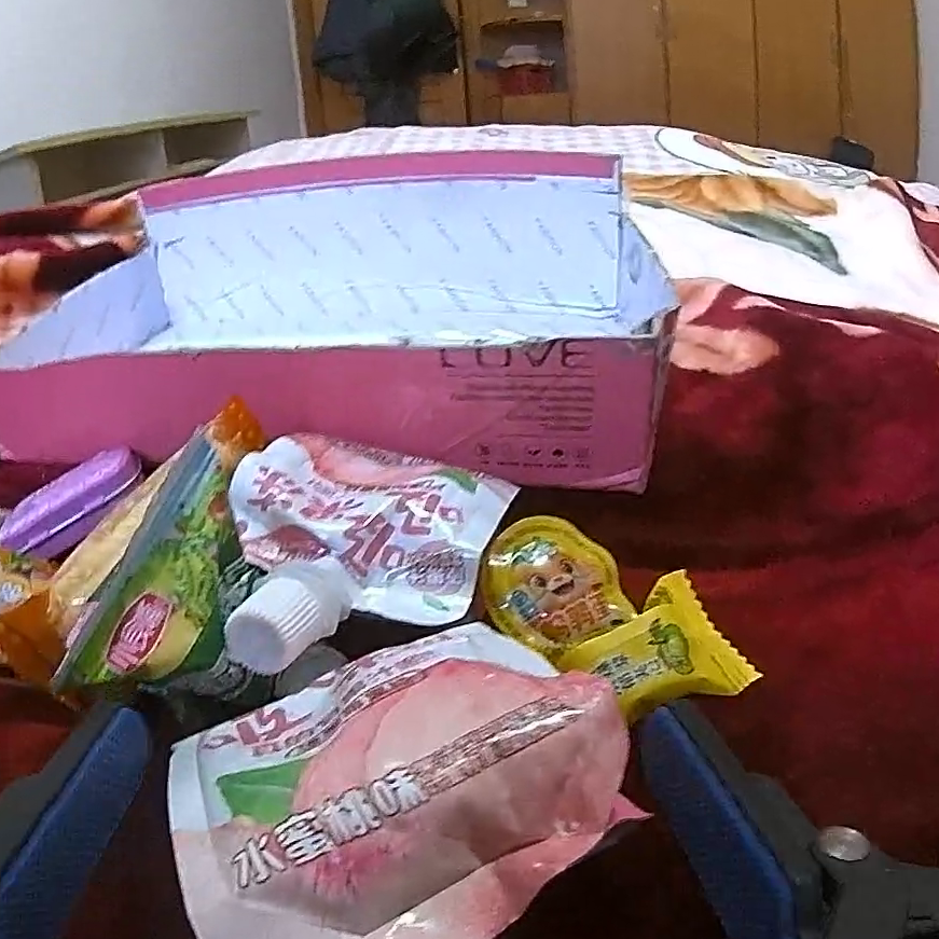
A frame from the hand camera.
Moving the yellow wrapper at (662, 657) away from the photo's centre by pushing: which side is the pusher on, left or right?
left

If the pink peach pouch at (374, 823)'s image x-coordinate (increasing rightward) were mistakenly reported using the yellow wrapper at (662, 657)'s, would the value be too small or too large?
too large

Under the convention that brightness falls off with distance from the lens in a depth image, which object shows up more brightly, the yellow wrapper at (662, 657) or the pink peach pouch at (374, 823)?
the pink peach pouch

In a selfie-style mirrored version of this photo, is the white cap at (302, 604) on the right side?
yes

